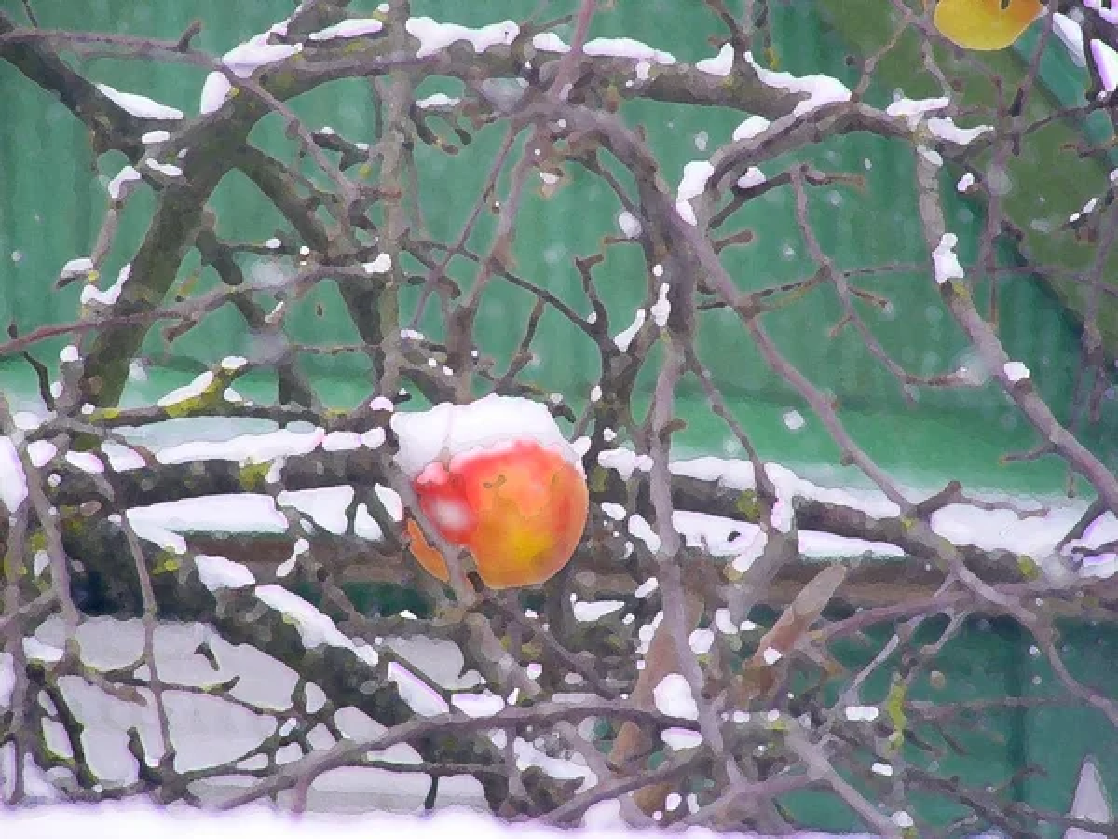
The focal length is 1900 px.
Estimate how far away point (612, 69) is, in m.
0.90
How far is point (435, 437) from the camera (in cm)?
78.9
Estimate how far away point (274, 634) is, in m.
0.92
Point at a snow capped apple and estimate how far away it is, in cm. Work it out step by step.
Location: (494, 487)
Endpoints: (423, 412), (565, 563)
Span in the image = √((565 - 423)² + (563 - 412)²) = 207 px
Actual span ≈ 8.5 cm
Depth = focal length × actual span / span in the image = 1900 × 8.5 / 207 = 78.0 cm
